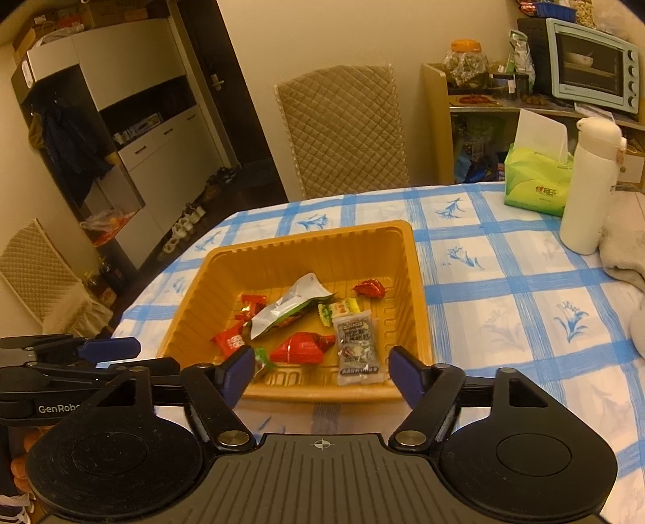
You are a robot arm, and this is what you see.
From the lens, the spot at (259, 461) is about 5.0 centimetres away.
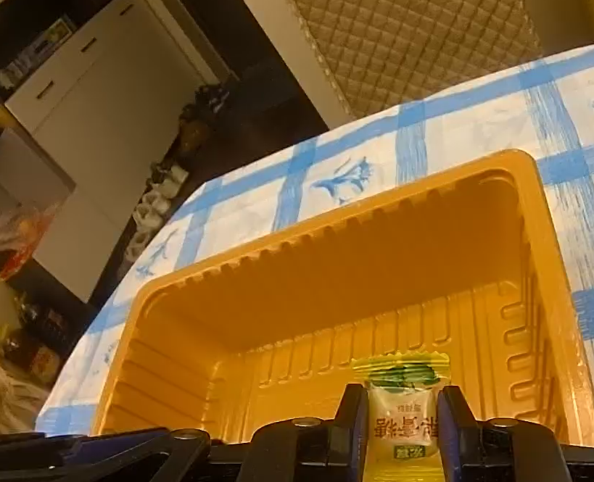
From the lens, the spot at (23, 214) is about 218.9 centimetres away.
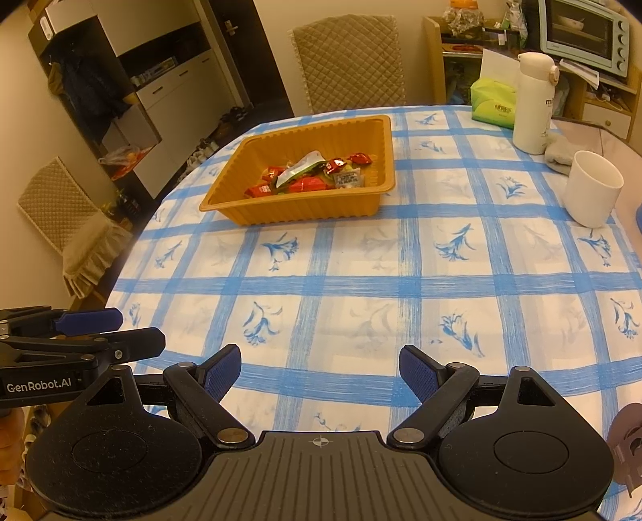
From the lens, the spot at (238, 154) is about 48.8 centimetres away.
